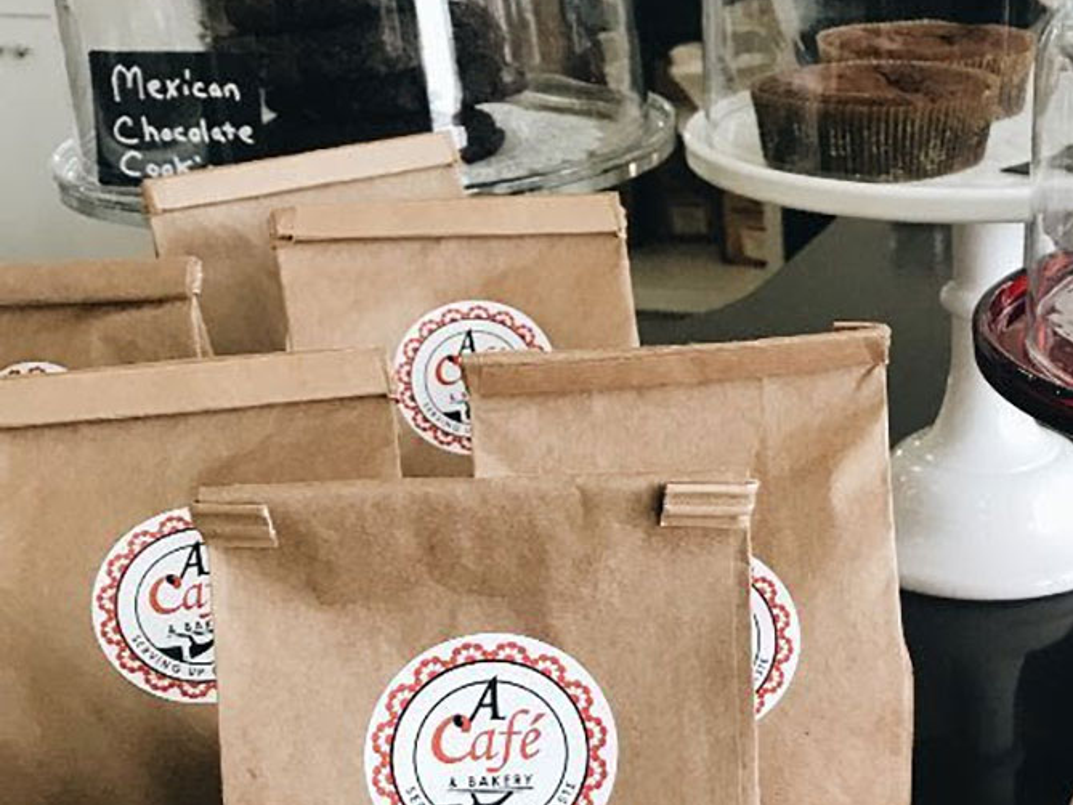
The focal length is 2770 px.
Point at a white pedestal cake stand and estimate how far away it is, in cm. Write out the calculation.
Location: (977, 438)
Edge pixels: (745, 97), (1059, 590)
Span in pixels = √((1059 - 745)² + (590 - 97)²) = 585 px
Actual span ≈ 24.6 cm
Depth = focal length · actual span / span in pixels = 2770 · 24.6 / 585 = 116.5 cm
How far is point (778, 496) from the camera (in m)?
0.809
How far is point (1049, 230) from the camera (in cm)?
103.4
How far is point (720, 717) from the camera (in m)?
0.733
